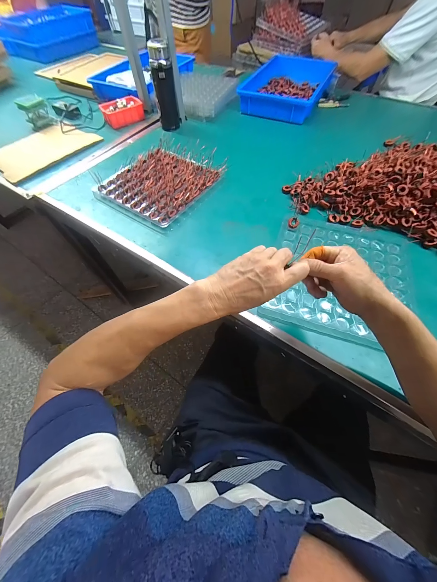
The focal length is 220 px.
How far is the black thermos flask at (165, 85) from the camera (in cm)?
76.0
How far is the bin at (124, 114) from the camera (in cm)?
86.8
